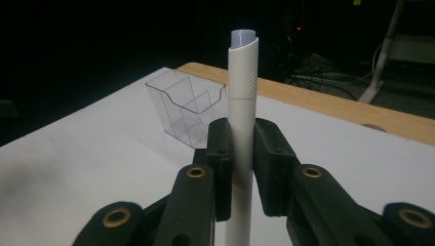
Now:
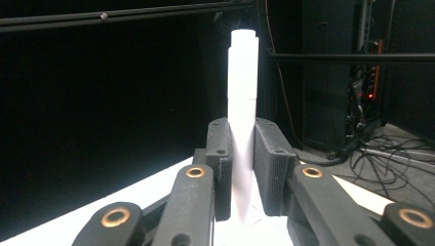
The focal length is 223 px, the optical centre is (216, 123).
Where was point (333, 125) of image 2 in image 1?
[267, 56]
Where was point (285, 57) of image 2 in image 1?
out of view
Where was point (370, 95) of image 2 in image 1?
[298, 28]
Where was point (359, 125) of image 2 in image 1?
[289, 55]
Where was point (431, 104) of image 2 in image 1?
[339, 31]
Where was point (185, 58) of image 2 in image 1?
out of view
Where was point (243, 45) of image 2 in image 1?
moved
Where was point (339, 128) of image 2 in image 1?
[271, 58]
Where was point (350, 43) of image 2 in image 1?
out of view
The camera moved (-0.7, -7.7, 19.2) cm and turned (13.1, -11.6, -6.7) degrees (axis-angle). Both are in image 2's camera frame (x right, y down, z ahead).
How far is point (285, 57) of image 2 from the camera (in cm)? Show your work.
In image 1: out of view, so can't triangulate
Estimated depth ≈ 120.0 cm
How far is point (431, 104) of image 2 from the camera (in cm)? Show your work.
In image 1: (339, 31)
Lens distortion: small
With the camera's turn undone = (339, 31) rotated by (-13.1, 11.6, 6.7) degrees = (404, 96)
Disparity in x = 404 − 431 = -27 px
Pixels from centre = 404 − 216 = 188 px
Depth = (focal length × move right − pixels from centre × move ahead) / disparity = (223 × (-0.7) − 188 × 19.2) / (-27) = (-156.1 − 3609.6) / (-27) = -3765.7 / (-27) = 139.5 cm
